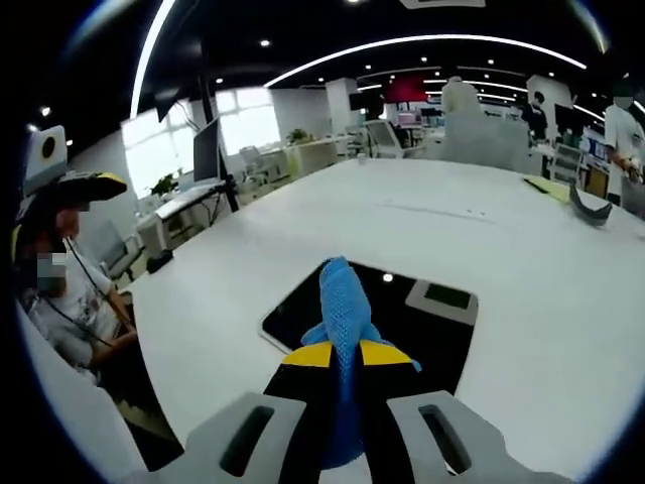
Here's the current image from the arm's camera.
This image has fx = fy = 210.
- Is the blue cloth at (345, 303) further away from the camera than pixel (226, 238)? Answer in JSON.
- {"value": false}
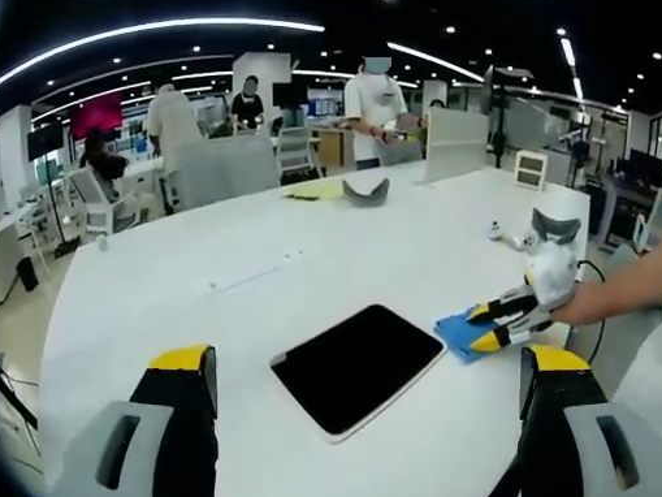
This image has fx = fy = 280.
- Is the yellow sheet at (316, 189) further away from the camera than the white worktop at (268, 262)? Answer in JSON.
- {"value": true}
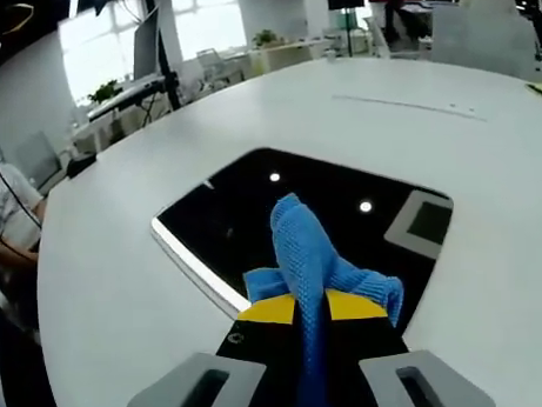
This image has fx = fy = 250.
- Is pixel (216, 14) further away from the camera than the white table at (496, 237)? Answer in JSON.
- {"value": true}
